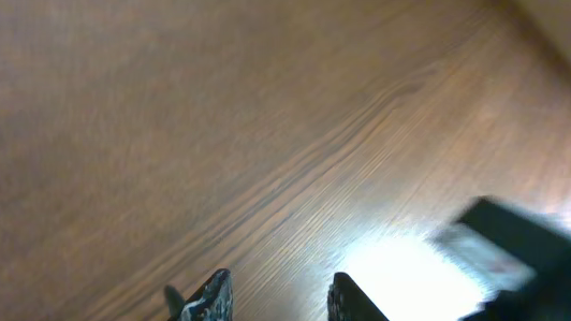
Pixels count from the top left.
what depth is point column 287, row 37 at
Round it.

~35 centimeters

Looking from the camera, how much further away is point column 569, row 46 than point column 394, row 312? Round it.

~36 centimeters

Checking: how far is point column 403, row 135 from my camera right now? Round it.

~37 centimeters

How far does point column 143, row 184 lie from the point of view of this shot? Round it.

~24 centimeters

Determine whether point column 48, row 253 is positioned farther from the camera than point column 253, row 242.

no

